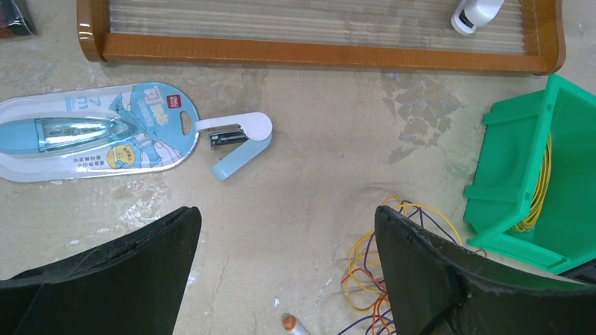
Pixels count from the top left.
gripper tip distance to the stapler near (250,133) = 0.15 m.
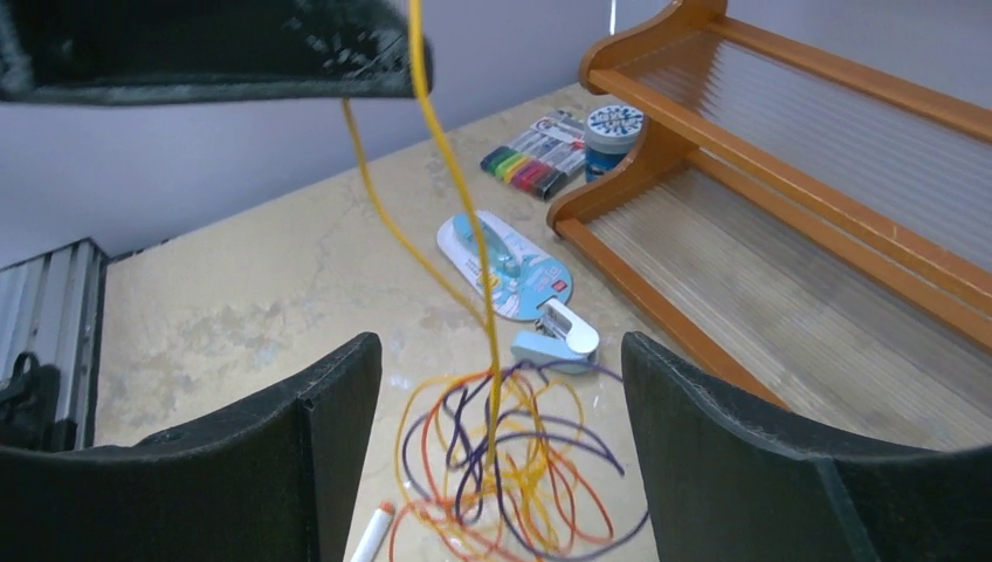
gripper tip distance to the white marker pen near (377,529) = 0.25 m.
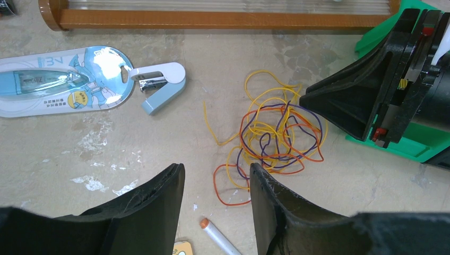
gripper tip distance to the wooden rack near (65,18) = 0.26 m.
